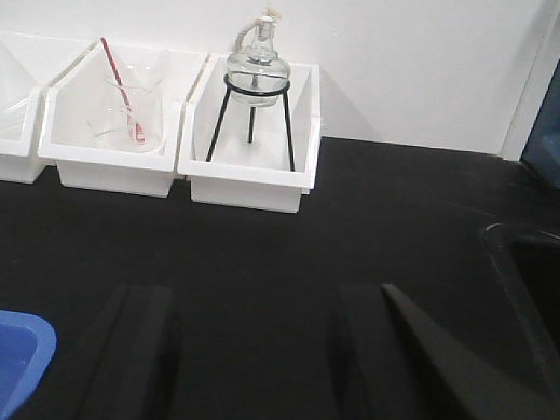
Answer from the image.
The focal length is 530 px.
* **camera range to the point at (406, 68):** 75.0cm
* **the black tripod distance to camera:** 65.1cm
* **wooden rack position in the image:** no wooden rack in this image
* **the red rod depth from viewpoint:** 72.7cm
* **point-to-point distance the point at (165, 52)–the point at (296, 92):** 19.3cm
